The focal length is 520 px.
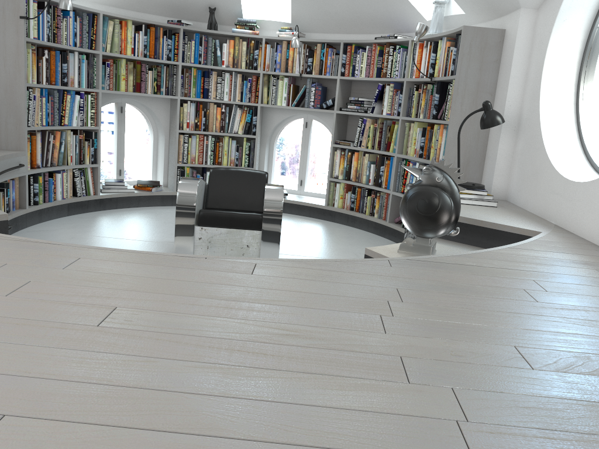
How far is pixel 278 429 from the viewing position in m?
0.97

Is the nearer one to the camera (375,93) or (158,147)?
(375,93)

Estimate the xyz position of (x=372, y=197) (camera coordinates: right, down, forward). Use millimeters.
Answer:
(809, -122, 5712)

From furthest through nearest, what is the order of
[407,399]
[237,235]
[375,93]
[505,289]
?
[375,93], [237,235], [505,289], [407,399]

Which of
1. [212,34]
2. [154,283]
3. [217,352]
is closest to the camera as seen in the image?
[217,352]

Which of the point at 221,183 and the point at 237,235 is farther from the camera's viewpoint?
the point at 221,183

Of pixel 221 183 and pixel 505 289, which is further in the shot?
pixel 221 183

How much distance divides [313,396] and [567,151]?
125 inches

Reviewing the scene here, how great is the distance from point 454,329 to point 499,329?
146 mm

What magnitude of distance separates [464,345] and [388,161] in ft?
13.7

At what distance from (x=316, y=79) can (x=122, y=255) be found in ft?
15.2

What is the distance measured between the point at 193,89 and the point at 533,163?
386 cm

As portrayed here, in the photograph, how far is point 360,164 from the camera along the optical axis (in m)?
5.78

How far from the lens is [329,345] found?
1341mm

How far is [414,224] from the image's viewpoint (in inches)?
112

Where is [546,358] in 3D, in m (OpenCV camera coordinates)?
(0.66, 0.40, 1.38)

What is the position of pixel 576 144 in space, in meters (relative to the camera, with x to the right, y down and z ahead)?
(1.93, -0.45, 3.62)

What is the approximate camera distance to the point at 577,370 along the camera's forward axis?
1325mm

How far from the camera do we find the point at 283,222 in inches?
230

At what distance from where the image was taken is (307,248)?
4.86 metres

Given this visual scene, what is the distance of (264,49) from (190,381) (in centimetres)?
540

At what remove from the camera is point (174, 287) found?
1.64 metres

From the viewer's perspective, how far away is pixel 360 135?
18.9ft
